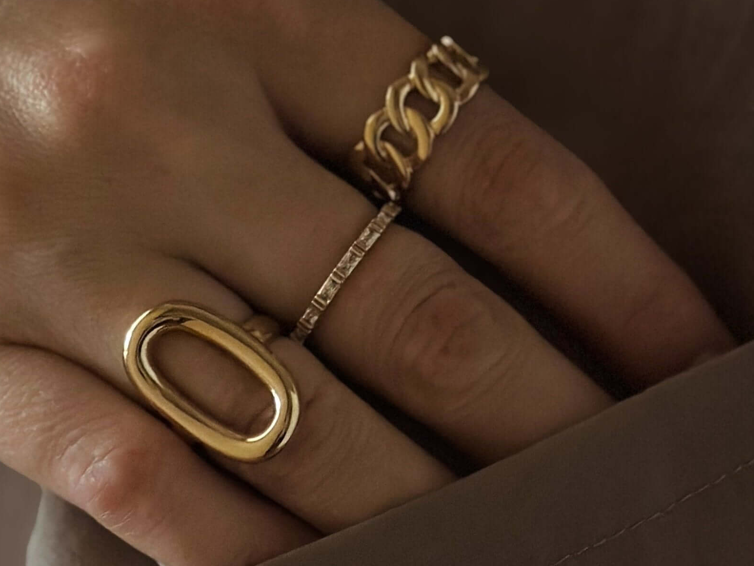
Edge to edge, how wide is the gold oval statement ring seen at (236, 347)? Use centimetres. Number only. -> 1.6
